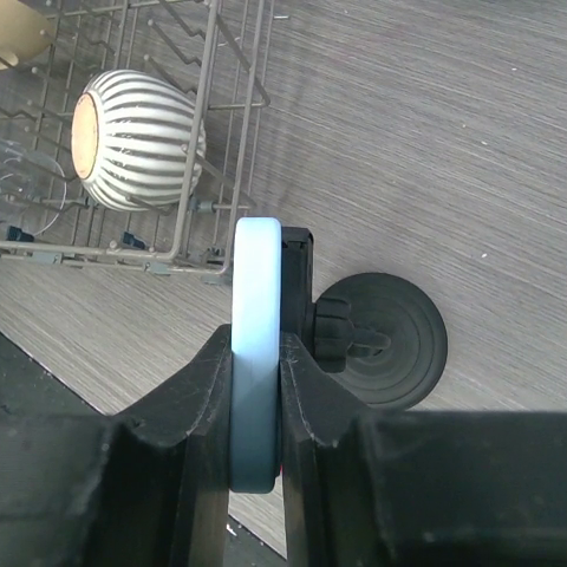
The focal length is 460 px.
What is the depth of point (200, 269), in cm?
32.8
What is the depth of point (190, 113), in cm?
33.4
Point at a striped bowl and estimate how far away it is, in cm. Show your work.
Location: (134, 121)
Opposite edges: (120, 209), (140, 72)
Apparent span = sqrt((140 - 120)**2 + (209 - 72)**2) = 138 px
True span ~ 9.5 cm
Distance from the camera = focal length * true span / apparent span = 460 * 9.5 / 138 = 31.7 cm
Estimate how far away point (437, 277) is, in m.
0.36
